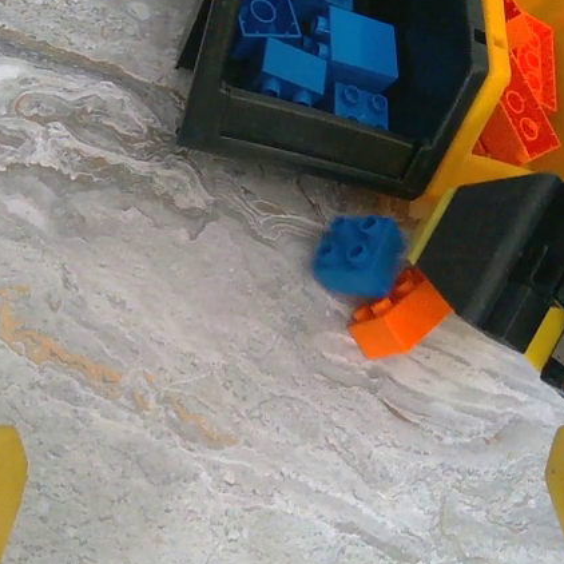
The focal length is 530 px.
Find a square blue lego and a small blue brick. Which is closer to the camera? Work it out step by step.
Square blue lego: at (358, 254), depth ≈ 22.6 cm
Small blue brick: at (358, 104), depth ≈ 26.6 cm
Depths: 22.6 < 26.6
Closer to the camera: square blue lego
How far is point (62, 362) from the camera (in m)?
0.20
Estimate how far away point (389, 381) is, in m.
0.26
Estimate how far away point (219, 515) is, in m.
0.21
